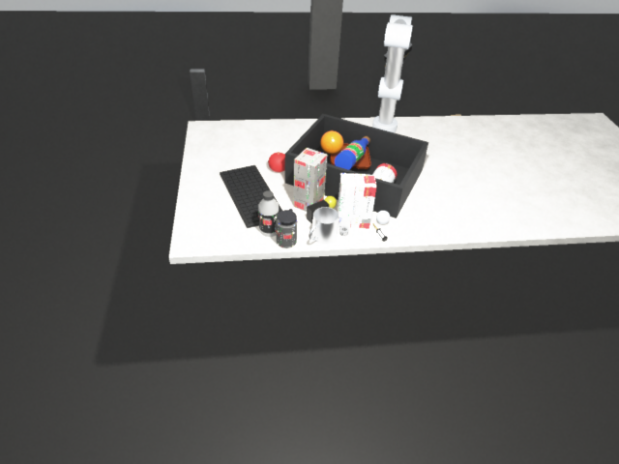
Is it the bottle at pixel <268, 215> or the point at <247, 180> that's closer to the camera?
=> Out of the bottle at pixel <268, 215> and the point at <247, 180>, closest to the camera is the bottle at pixel <268, 215>.
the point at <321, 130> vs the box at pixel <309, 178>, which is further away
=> Of the point at <321, 130> and the box at pixel <309, 178>, the one sitting further away is the point at <321, 130>.
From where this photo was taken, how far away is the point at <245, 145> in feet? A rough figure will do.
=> Seen from the camera, the point at <245, 145> lies at a depth of 6 feet.
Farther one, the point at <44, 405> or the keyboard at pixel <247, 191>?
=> Looking at the point at <44, 405> and the keyboard at pixel <247, 191>, the one further back is the point at <44, 405>.
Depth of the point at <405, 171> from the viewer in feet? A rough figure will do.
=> Judging by eye, the point at <405, 171> is 6 feet from the camera.
